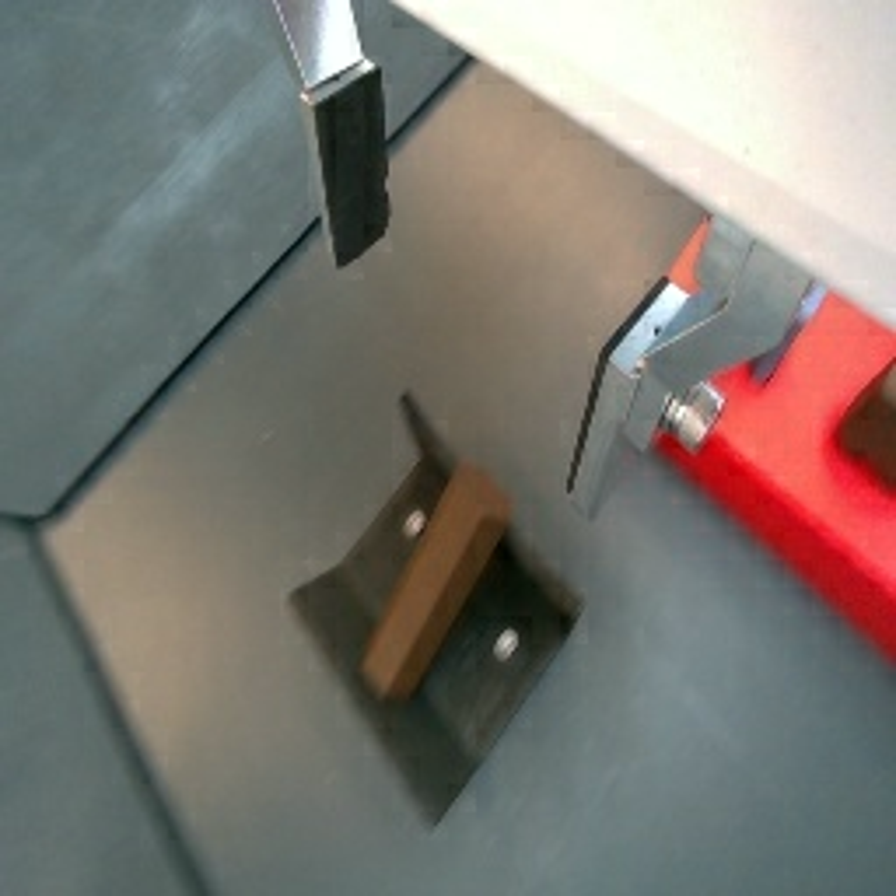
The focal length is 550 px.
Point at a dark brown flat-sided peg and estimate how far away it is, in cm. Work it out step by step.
Position in the image: (470, 519)
Opposite edges: (404, 570), (464, 600)
Span in pixels = √((464 − 404)² + (600 − 570)²) = 67 px
Physical span ≈ 3.2 cm
Depth = focal length × physical span ÷ span in pixels = 550 × 3.2 ÷ 67 = 26.3 cm
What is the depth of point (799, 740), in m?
0.281
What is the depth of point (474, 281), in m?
0.383
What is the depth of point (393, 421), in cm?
36.3
